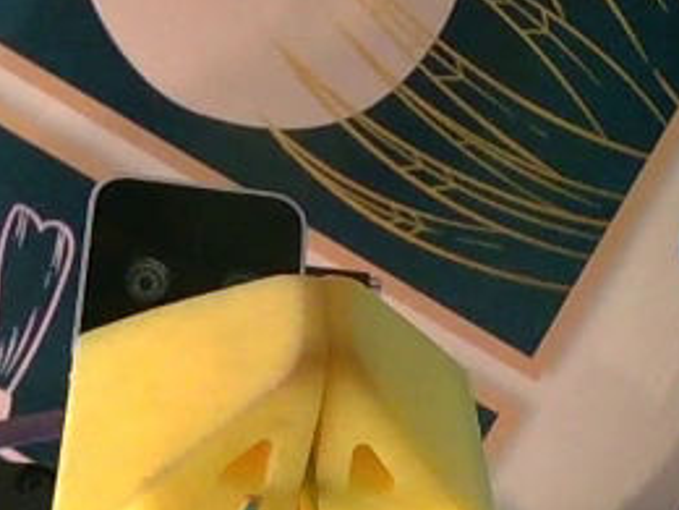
**Point (x=335, y=430) — depth? (Unit: mm) A rough figure will do. Number only.**
104

**How far is point (x=513, y=312) from where the picture was taken? (Unit: mm) A rough figure will do. Number only.**
681

**Depth check: which is nearer the camera, point (x=372, y=485) or point (x=573, y=179)?**
point (x=372, y=485)

